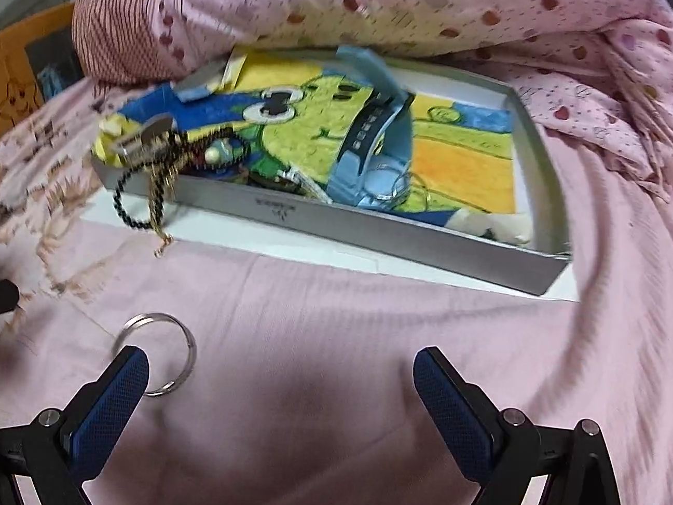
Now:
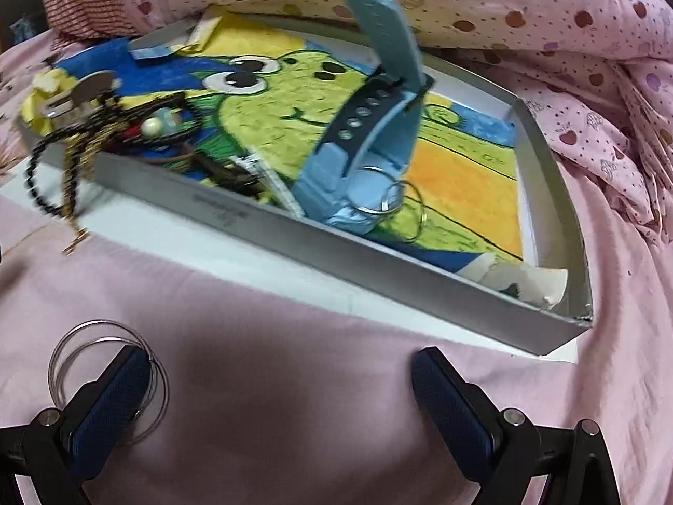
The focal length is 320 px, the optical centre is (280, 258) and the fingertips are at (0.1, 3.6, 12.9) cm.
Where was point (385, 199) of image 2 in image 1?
[395, 188]
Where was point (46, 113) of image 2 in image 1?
[118, 151]
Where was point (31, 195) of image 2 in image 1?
[121, 215]
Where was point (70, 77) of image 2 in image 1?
[129, 121]
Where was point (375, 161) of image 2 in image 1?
[385, 161]
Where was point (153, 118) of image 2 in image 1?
[212, 148]
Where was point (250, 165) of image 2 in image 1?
[293, 177]
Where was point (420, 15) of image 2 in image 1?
[412, 30]
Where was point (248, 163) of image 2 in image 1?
[291, 175]
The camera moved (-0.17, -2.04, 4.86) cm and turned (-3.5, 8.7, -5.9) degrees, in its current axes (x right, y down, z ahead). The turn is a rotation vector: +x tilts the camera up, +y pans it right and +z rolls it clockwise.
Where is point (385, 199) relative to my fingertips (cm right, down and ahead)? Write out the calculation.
In image 1: (395, 188)
Lens distortion: too large to triangulate
Depth by eye ≈ 13.5 cm
Right of the camera ≈ 4.7 cm
Down from the camera ≈ -2.6 cm
From the fingertips = (right, down, depth) - fingertips = (4.7, -2.6, 13.5) - (0.1, 3.6, 12.9) = (4.6, -6.2, 0.6) cm
Between the fingers? no
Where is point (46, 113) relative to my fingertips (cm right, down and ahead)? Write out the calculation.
In image 1: (118, 151)
Lens distortion: too large to triangulate
Depth by eye ≈ 14.2 cm
Right of the camera ≈ -14.4 cm
Down from the camera ≈ -8.9 cm
From the fingertips = (right, down, depth) - fingertips = (-14.4, -8.9, 14.2) - (0.1, 3.6, 12.9) = (-14.5, -12.5, 1.3) cm
Between the fingers? no
